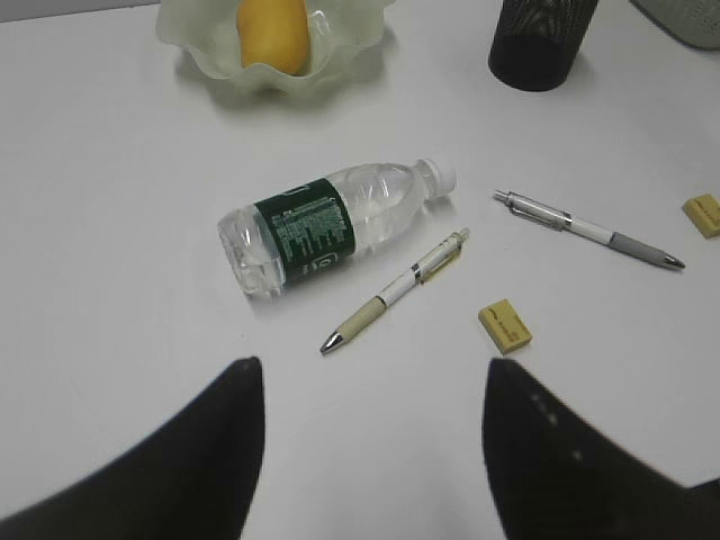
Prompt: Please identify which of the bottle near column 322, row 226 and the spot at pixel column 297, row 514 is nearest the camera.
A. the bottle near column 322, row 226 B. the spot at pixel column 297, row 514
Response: B

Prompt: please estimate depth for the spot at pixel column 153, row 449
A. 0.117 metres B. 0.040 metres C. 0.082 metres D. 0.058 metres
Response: C

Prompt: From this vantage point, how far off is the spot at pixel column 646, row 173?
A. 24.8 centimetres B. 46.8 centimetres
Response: B

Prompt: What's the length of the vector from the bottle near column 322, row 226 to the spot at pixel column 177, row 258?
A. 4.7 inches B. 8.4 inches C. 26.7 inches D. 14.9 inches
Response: A

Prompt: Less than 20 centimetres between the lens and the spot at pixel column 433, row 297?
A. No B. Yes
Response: A

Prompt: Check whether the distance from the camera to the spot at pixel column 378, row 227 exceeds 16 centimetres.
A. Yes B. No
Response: A

